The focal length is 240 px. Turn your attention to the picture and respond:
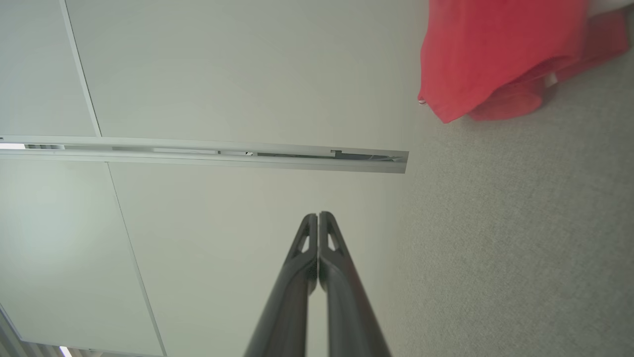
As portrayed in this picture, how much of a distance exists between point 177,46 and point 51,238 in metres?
0.834

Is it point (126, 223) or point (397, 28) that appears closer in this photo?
point (397, 28)

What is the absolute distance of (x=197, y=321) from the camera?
38.30 inches

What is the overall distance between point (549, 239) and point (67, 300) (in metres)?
1.454

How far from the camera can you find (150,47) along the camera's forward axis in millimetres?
654

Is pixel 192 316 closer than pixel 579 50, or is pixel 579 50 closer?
pixel 579 50

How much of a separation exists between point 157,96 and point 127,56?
125 millimetres

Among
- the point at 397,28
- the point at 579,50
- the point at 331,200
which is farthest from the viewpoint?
the point at 331,200

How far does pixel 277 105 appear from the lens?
70.4 cm

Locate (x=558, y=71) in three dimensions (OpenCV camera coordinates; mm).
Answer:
(160, -84, 155)

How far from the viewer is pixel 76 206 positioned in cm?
81.1

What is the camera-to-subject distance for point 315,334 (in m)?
0.939

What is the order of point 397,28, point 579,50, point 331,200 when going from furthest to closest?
point 331,200 → point 397,28 → point 579,50

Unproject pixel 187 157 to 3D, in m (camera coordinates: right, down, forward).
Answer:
(-0.401, -0.128, 0.756)

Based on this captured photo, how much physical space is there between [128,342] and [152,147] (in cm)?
87.7

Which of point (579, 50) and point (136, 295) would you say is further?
point (136, 295)

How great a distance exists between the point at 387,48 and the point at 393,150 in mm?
273

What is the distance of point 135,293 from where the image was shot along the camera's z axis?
3.047ft

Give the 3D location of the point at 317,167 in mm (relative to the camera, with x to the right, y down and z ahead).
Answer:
(2, -95, 759)

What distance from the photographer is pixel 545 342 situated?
0.140m

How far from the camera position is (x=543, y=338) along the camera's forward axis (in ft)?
0.464

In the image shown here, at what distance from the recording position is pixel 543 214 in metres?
0.151

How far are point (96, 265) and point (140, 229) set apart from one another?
0.831ft
